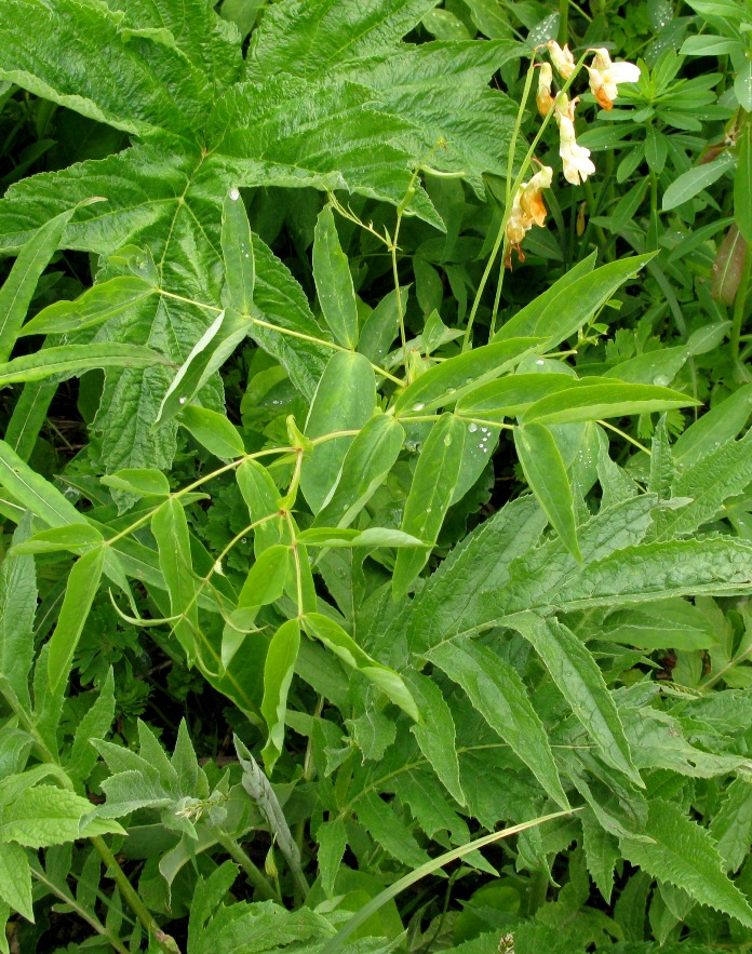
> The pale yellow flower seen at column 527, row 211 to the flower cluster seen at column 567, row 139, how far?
approx. 3 centimeters
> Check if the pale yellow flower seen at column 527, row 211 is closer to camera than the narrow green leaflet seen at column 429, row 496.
nope
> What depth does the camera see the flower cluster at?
approx. 48 centimeters
